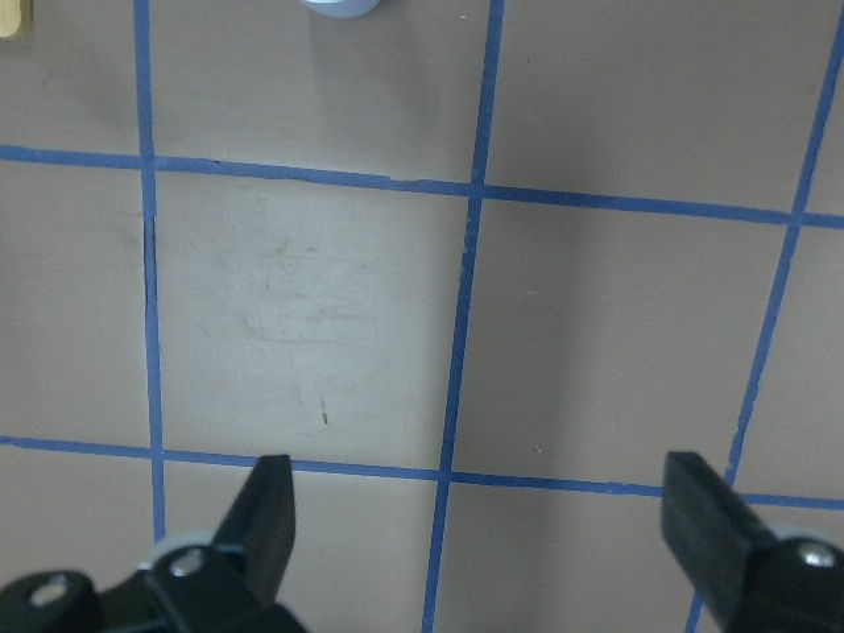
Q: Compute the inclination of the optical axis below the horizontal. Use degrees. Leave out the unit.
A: 74
